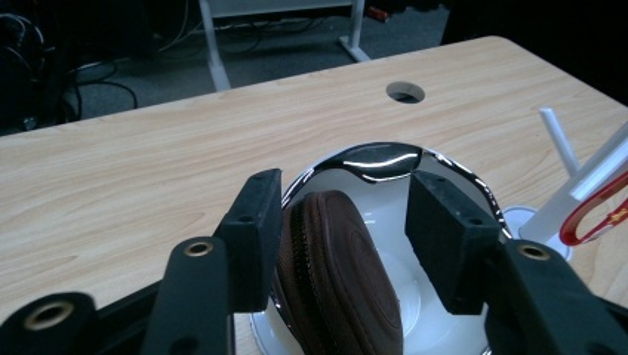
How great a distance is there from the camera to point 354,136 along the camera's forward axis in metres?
0.353

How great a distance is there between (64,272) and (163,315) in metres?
0.255

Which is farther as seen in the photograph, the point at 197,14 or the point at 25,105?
the point at 197,14

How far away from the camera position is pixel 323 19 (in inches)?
85.04

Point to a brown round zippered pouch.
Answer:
(341, 281)

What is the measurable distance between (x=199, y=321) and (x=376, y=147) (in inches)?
5.32

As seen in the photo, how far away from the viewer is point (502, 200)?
0.988 ft

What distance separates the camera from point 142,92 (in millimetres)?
1541

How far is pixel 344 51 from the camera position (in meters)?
1.895

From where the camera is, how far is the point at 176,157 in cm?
32.2

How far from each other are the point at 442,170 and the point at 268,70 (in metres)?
1.670

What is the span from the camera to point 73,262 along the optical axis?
244 millimetres

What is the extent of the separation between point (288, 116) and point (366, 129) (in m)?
0.091

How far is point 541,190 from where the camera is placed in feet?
1.025

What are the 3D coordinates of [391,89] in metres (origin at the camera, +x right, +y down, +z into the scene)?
(0.101, -0.115, 0.418)

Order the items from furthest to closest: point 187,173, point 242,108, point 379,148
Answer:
1. point 242,108
2. point 187,173
3. point 379,148

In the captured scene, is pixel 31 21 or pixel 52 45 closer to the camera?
pixel 31 21

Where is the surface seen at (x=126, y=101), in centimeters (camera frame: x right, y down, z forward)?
(-87.6, -35.8, 149.1)

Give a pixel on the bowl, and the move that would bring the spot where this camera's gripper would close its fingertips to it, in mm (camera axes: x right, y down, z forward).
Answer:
[381,157], offset (25, -18, 51)
